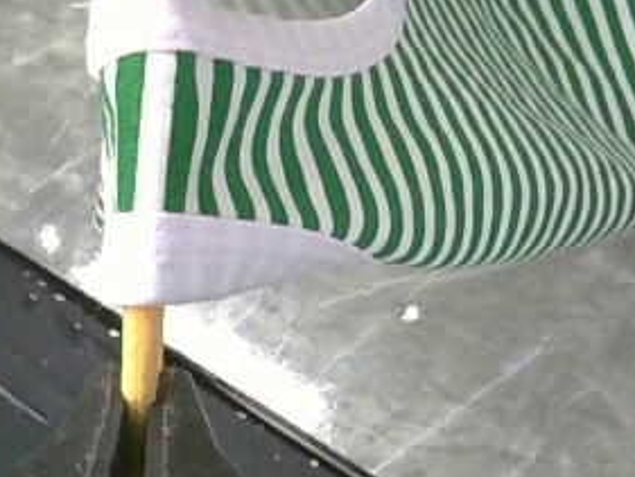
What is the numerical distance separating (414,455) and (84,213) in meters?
0.208

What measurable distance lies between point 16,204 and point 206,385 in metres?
0.150

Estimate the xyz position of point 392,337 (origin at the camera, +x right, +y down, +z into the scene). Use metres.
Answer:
(0.033, 0.046, 0.414)

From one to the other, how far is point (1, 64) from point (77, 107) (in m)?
0.060

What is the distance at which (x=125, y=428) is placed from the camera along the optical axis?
0.114m

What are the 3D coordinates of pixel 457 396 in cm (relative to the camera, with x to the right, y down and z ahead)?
(6.0, 7.0, 40.4)

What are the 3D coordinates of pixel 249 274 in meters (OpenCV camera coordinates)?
(-0.010, 0.005, 0.133)

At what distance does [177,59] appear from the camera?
0.117 metres

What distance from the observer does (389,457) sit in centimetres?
40.8

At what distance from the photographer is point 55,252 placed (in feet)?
1.526

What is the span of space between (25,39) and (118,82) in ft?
1.325

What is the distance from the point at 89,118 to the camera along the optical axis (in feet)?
1.537

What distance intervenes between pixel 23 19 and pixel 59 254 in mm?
138

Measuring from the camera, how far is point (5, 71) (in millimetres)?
486

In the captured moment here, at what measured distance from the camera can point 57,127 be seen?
47.3cm

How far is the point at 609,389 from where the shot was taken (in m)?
0.389

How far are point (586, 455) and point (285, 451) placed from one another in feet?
0.427

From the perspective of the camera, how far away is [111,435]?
0.348 ft
